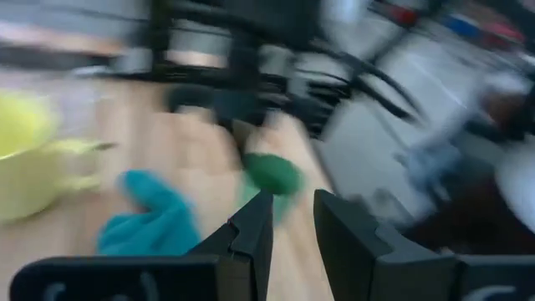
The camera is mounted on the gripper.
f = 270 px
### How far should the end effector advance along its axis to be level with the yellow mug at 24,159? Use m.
0.095 m

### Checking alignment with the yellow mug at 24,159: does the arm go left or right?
left

